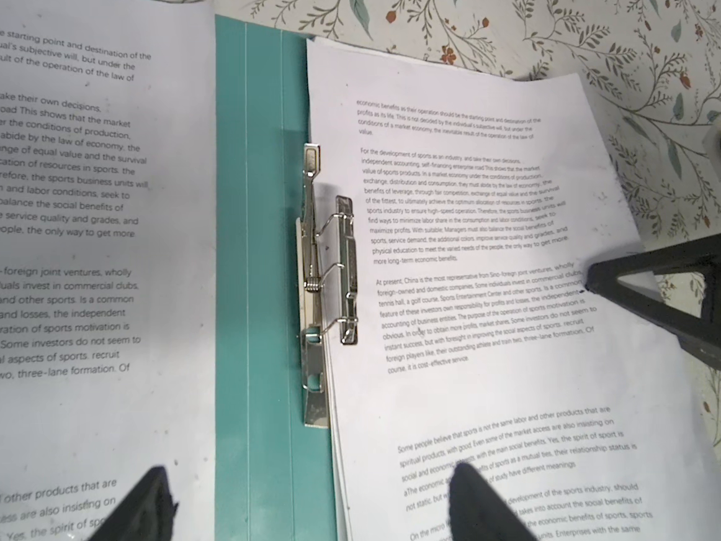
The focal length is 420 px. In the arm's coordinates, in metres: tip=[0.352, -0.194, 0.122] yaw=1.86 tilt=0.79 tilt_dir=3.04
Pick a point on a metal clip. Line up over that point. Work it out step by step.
Metal clip: at (350, 272)
Spot straight below the gripper: (222, 428)
Offset right in the picture ≈ 0.055 m
Offset up in the picture ≈ 0.066 m
Picture right, in the arm's axes = (cos(yaw), sin(yaw)) = (cos(1.86), sin(1.86)) = (-0.285, 0.958)
Picture up, in the arm's axes = (-sin(yaw), cos(yaw)) = (-0.958, -0.285)
Move = offset right × picture right + offset up × picture up = 0.055 × (-0.285, 0.958) + 0.066 × (-0.958, -0.285) = (-0.079, 0.034) m
Goal = tip + move = (0.352, -0.194) + (-0.079, 0.034) = (0.273, -0.160) m
Length of the move = √((-0.079)² + 0.034²) = 0.086 m
Lined up before moving (within 0.02 m)? 0.086 ≥ 0.02, so no
